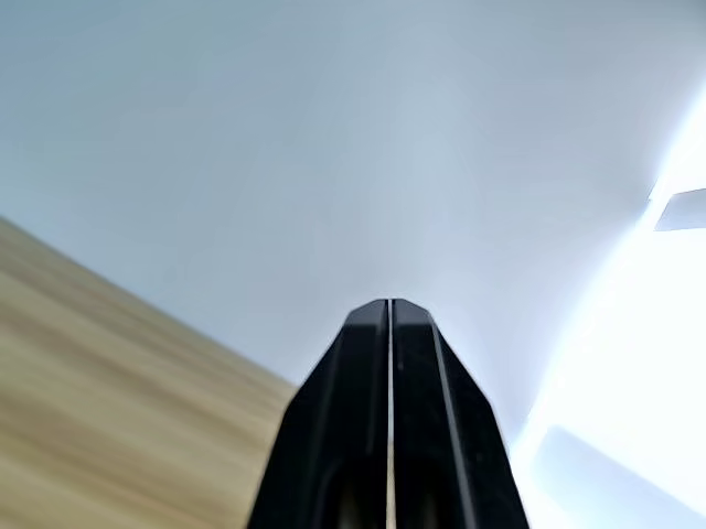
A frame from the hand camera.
### depth check: the spot at x=359, y=312 beyond the spot at x=280, y=495? Return a boolean.
True

### depth check: the spot at x=277, y=463 beyond the spot at x=564, y=292? Return a boolean.
False

